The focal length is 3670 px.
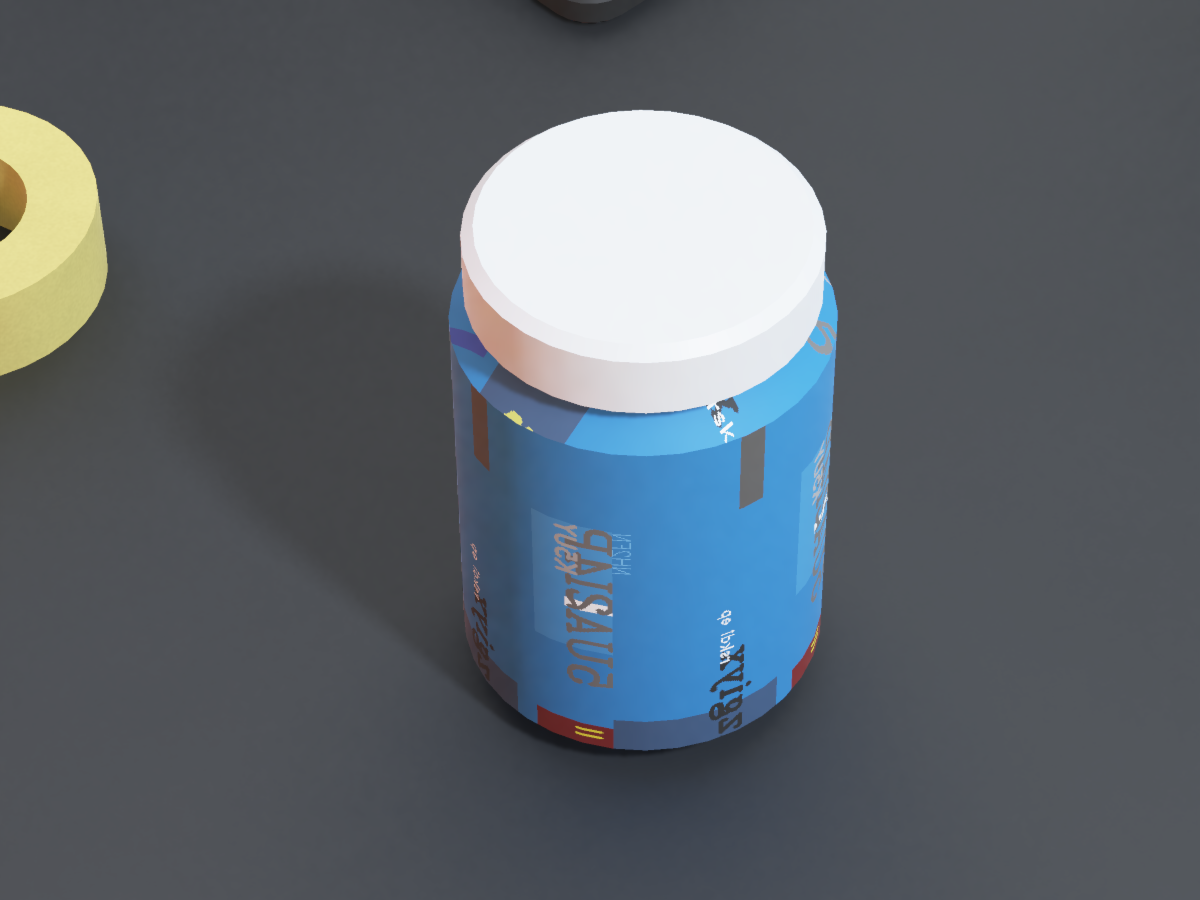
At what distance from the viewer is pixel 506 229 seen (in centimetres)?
57.6

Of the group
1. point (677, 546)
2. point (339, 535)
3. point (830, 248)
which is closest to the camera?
point (677, 546)

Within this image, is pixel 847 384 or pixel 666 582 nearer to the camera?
pixel 666 582

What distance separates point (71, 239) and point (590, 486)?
0.516 ft

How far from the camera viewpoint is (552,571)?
59.5 centimetres

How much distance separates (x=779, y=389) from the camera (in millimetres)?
576

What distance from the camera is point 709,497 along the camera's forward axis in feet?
1.899

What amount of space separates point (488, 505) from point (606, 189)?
5.6cm

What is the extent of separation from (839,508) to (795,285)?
0.108m

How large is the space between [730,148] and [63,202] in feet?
0.540

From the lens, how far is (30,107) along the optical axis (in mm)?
745

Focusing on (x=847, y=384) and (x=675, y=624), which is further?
(x=847, y=384)

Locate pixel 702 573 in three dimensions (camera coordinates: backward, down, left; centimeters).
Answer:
(-59.2, 2.0, -1.7)

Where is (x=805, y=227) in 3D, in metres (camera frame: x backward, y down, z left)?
(-0.575, -0.035, -0.032)

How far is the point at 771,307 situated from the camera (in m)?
0.564

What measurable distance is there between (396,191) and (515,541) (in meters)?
0.150

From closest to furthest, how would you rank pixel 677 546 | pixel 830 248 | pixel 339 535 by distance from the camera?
1. pixel 677 546
2. pixel 339 535
3. pixel 830 248

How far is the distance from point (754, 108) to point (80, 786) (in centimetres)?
21.0

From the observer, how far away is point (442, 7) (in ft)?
2.513

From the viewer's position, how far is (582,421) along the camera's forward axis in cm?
57.0

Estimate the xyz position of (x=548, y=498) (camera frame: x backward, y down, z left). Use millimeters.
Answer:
(-582, 8, 8)

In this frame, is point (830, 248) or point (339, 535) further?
point (830, 248)

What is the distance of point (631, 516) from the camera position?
0.580 meters
